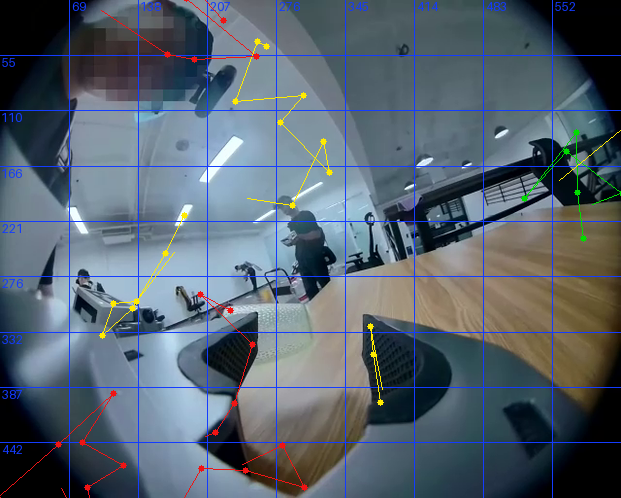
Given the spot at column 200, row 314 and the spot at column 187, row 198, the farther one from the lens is the spot at column 200, row 314.
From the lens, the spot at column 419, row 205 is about 0.6 metres away.
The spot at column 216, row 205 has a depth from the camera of 4.1 metres.
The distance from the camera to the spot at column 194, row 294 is 4.0 metres.
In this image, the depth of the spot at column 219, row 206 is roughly 4.2 metres.
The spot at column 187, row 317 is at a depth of 3.5 metres.
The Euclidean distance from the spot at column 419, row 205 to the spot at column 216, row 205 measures 5.1 metres.
